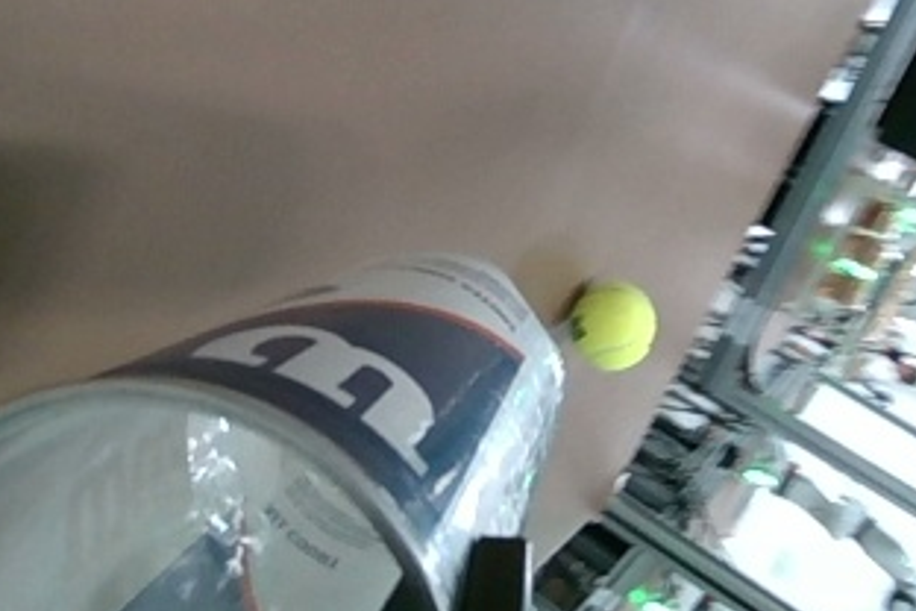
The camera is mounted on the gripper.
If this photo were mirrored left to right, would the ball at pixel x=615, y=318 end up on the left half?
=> yes
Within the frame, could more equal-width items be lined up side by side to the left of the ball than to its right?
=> yes
